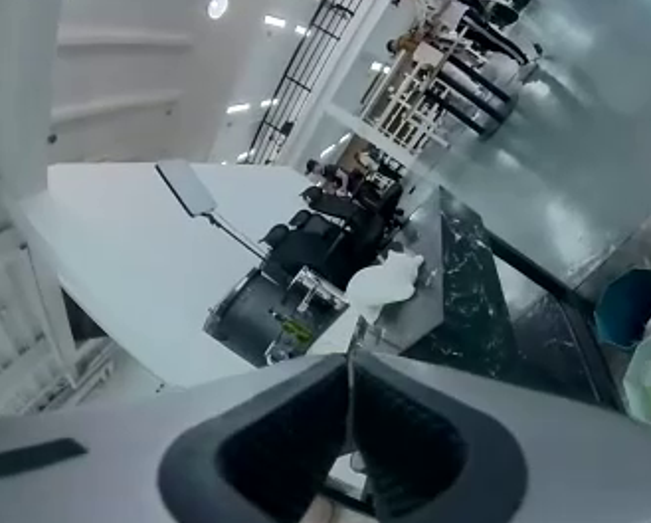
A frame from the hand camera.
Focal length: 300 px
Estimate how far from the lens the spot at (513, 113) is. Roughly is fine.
The spot at (513, 113) sits about 219 centimetres away.
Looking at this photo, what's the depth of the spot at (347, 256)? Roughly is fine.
The camera is 256 centimetres from the spot at (347, 256).
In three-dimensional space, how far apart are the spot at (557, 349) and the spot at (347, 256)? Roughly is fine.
It comes to 192 centimetres.
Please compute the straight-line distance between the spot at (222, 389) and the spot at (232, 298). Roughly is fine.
Roughly 220 centimetres in a straight line.
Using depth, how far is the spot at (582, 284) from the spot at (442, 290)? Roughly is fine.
Close to 80 centimetres.
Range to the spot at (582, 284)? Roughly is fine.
Depth: 82 centimetres.
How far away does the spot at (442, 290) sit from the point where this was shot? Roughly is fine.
It's 42 centimetres away.
